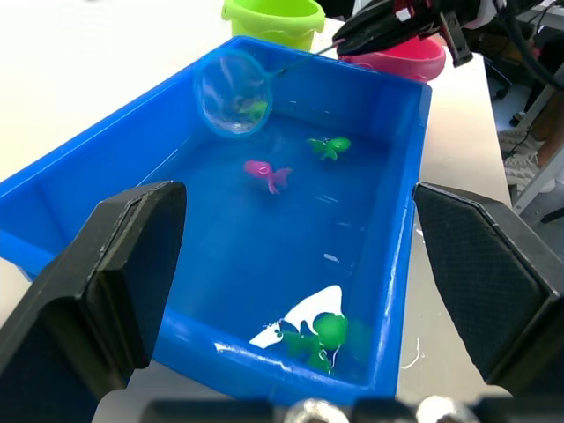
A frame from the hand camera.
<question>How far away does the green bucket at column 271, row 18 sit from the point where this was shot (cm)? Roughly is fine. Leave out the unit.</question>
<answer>33</answer>
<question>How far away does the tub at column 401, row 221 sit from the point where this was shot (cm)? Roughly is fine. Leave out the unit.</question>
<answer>17</answer>
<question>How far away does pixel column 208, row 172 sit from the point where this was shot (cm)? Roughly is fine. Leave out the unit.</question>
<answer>28</answer>
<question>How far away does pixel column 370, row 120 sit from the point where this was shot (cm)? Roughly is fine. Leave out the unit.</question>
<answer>31</answer>
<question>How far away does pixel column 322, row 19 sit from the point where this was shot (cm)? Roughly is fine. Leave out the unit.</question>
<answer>34</answer>
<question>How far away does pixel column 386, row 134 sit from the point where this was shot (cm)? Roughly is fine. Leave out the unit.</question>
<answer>31</answer>
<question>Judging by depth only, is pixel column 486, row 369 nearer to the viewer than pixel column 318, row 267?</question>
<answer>Yes.</answer>
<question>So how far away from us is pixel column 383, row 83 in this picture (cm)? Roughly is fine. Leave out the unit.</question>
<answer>29</answer>
